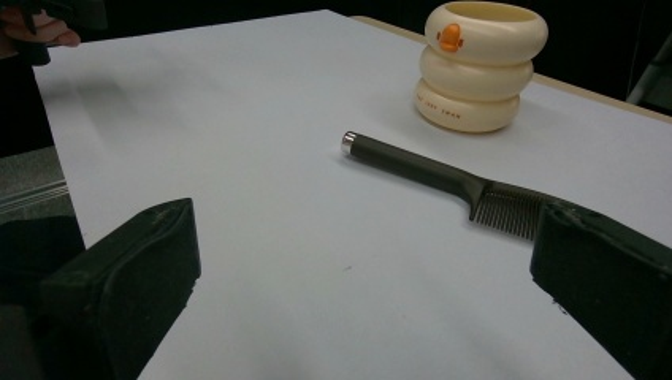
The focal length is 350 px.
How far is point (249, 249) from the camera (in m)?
0.22
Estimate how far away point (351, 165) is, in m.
0.29
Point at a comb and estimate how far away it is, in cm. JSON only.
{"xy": [504, 205], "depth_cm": 23.6}
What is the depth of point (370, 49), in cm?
51.7
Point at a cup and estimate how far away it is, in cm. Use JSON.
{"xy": [485, 35], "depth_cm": 27.3}
